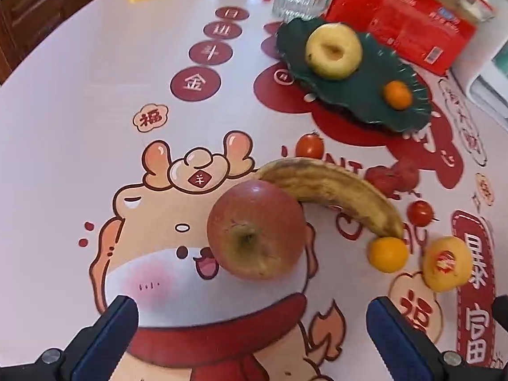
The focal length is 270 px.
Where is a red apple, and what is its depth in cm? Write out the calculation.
Position in the image: (256, 224)
Edges: (256, 180), (256, 279)
Size in the image = 279 - 180 = 99 px
True size ≈ 6.3 cm
Depth = focal length · true size / size in the image = 270 · 6.3 / 99 = 17.2 cm
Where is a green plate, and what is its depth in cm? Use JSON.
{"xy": [357, 93], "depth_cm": 29.6}
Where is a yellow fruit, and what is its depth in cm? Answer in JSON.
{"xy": [387, 254], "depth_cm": 20.0}
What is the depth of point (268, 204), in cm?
16.3
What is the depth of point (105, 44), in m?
0.280
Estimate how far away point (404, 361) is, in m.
0.073
